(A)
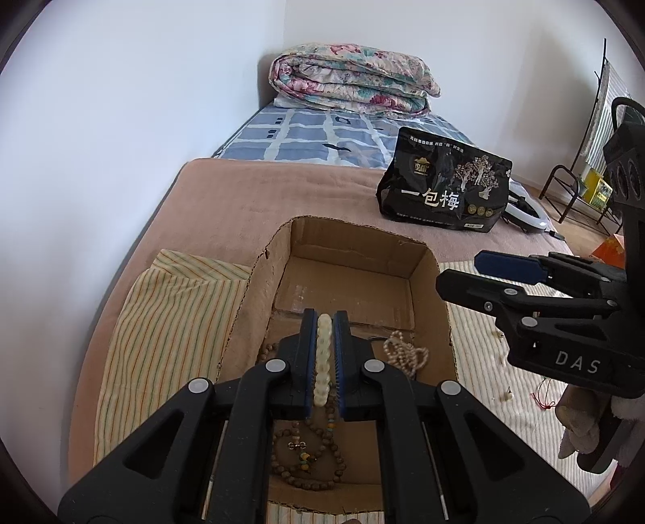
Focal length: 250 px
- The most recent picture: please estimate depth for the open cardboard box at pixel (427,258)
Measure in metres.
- Roughly 0.261 m.
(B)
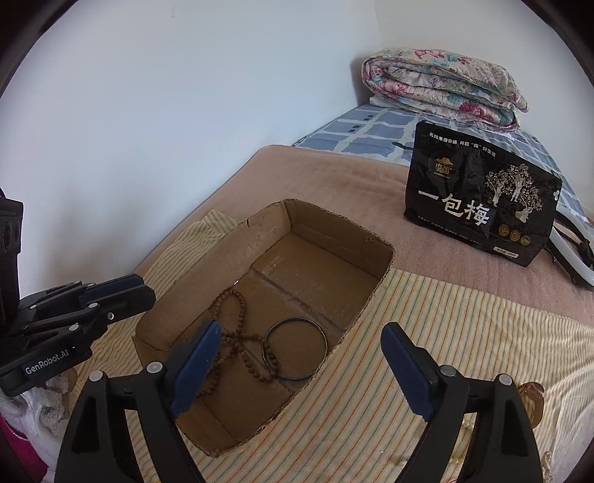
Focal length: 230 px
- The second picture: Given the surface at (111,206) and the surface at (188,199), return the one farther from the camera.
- The surface at (188,199).
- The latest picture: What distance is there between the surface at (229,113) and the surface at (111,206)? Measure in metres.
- Roughly 0.319 m.
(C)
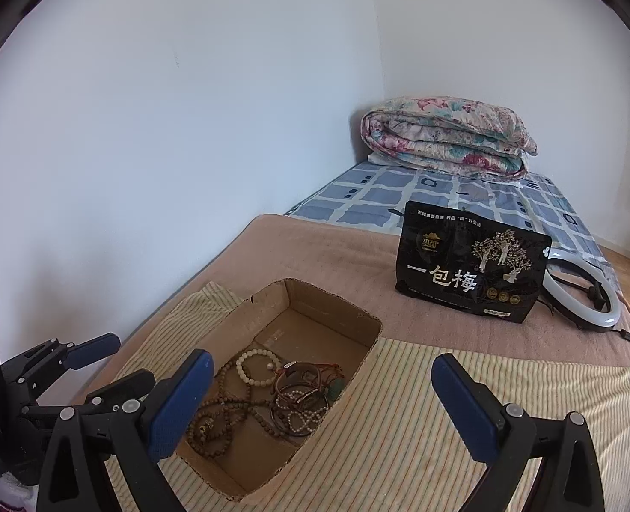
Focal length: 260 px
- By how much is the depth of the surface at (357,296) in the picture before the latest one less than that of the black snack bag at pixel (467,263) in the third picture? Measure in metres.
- 0.091 m.
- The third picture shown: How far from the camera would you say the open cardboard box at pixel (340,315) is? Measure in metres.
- Roughly 0.340 m.
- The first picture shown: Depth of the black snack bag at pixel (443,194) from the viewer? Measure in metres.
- Roughly 0.361 m.
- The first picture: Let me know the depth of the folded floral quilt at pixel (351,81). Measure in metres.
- Roughly 0.846 m.
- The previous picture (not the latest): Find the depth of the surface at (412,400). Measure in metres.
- Roughly 0.069 m.
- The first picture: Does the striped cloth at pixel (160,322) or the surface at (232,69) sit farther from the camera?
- The surface at (232,69).
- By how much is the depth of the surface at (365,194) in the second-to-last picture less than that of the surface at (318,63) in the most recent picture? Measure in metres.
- 0.344 m.
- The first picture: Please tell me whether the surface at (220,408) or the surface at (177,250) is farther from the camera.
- The surface at (177,250).
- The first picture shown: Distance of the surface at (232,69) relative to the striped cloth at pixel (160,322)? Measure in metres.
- Roughly 0.705 m.
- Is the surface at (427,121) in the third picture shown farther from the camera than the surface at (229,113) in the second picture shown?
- Yes.
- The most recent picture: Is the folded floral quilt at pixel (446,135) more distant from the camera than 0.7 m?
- Yes.
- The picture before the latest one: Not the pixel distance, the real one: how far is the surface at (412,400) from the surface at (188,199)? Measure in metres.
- Roughly 0.492 m.
